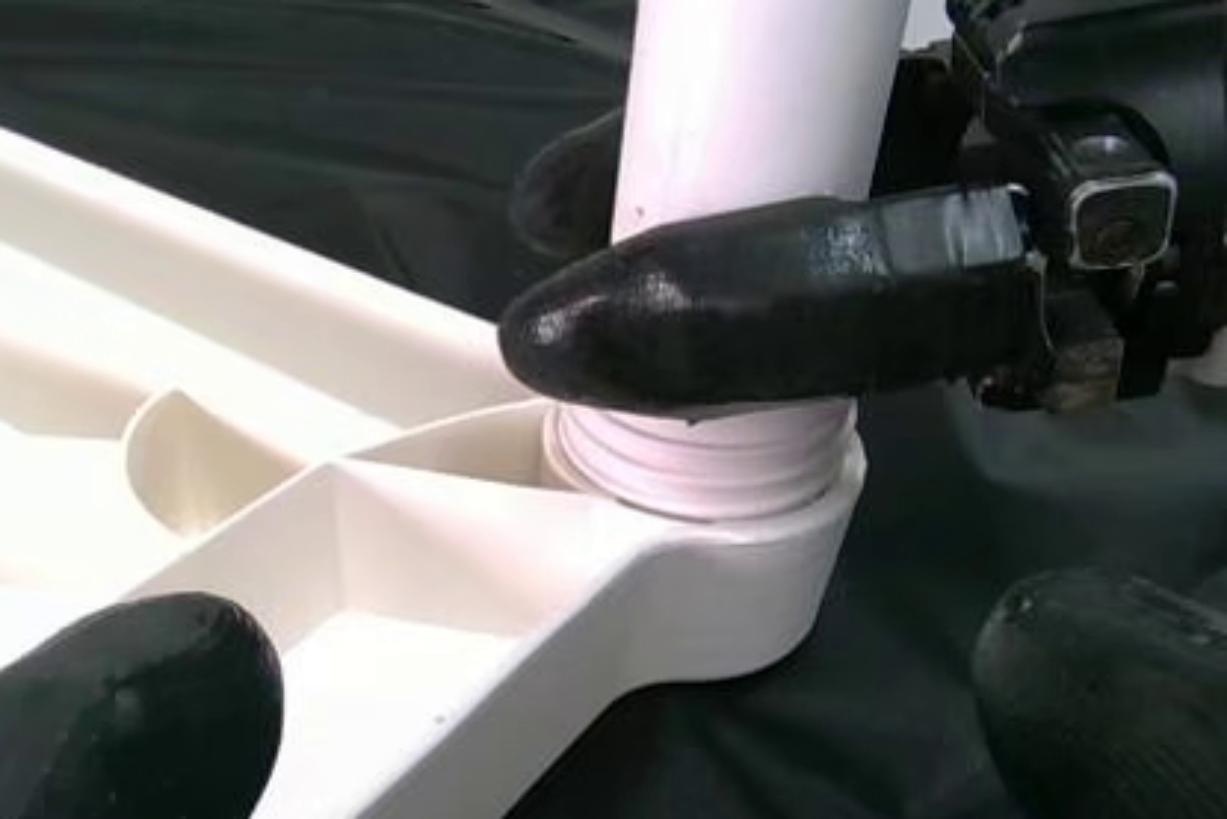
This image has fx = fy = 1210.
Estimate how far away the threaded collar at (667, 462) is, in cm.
18.2
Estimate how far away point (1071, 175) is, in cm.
14.2
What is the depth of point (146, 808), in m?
0.075
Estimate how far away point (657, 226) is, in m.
0.150
